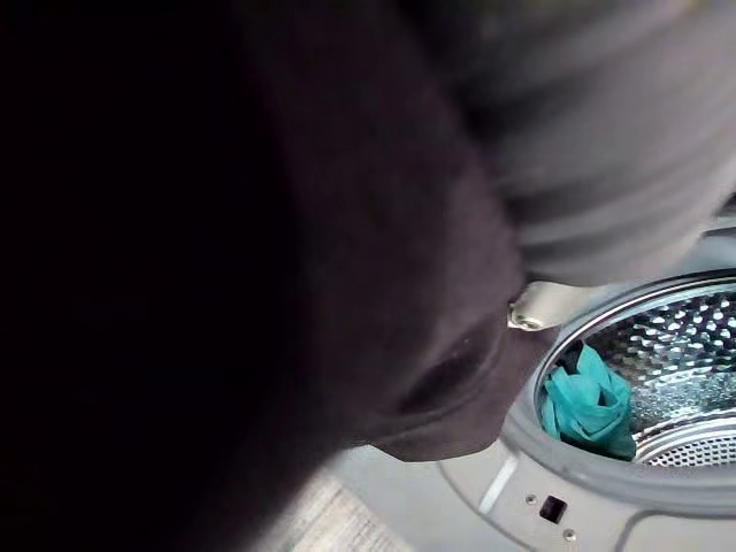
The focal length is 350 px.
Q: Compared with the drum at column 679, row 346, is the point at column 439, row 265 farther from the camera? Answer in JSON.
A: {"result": false}
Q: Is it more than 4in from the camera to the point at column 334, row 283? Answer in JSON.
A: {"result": false}
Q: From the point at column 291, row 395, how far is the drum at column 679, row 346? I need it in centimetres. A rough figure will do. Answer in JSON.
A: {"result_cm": 63}
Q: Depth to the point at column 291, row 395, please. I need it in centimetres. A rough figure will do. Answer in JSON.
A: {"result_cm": 7}
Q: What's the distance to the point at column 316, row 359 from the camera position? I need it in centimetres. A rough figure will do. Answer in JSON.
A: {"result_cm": 7}
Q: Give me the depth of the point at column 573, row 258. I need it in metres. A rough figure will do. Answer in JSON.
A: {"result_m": 0.08}
